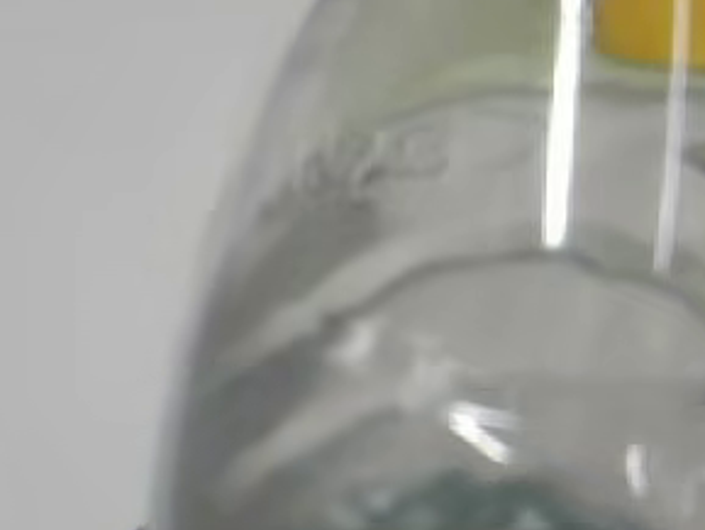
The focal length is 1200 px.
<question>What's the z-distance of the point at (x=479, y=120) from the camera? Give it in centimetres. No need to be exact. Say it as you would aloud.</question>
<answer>thirty-six centimetres</answer>
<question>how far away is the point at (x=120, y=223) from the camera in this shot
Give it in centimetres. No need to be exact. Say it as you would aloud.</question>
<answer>thirty-seven centimetres</answer>
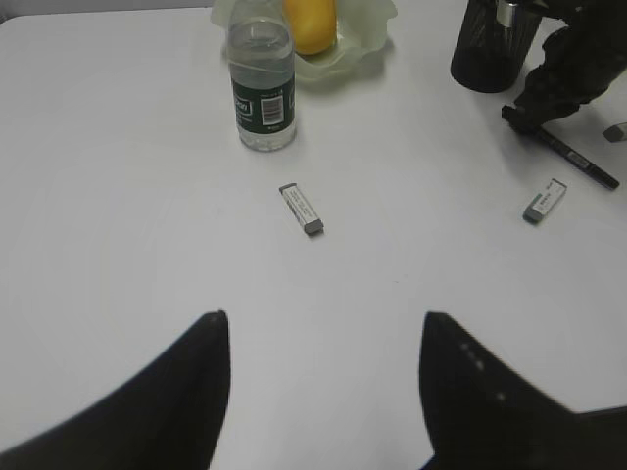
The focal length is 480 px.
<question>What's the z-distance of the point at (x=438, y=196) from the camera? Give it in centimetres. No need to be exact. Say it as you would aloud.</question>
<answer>forty-five centimetres</answer>
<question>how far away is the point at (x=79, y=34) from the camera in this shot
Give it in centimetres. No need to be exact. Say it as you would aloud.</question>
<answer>sixty-one centimetres</answer>
